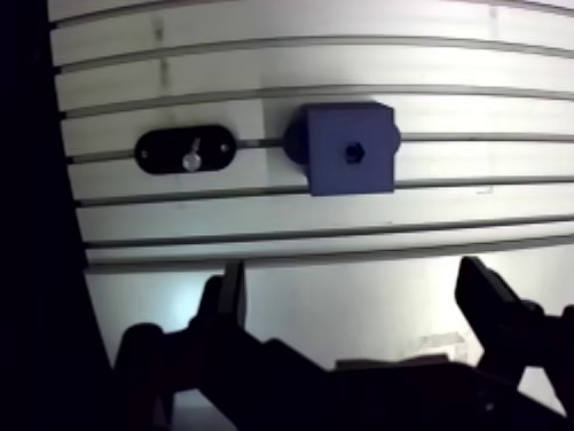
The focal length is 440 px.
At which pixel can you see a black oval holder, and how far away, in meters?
[220,147], 0.427 meters

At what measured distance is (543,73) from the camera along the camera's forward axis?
16.28 inches

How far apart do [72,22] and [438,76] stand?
0.386 metres

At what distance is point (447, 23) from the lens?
397mm

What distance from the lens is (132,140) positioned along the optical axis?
0.431m

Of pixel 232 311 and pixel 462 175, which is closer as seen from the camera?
pixel 232 311

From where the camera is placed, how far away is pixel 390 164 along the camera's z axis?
1.229 feet

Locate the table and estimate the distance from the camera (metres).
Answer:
(479,70), 0.414 metres

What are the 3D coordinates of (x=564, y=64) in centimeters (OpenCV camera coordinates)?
(31.8, -17.2, 40.9)

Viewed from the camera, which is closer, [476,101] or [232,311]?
[232,311]

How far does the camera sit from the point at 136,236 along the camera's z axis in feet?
1.530

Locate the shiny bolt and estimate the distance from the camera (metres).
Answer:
[190,159], 0.385 metres

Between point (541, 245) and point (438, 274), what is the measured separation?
0.466 ft

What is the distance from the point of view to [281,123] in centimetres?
43.1

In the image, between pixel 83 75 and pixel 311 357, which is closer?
pixel 83 75

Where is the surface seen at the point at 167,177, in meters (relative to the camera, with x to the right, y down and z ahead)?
(-0.124, -0.040, 0.446)

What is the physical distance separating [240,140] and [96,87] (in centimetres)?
16.2

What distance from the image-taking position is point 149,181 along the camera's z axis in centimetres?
44.6

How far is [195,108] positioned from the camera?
1.389 ft

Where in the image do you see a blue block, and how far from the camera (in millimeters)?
(343, 178), 378 millimeters

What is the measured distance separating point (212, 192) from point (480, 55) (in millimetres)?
320
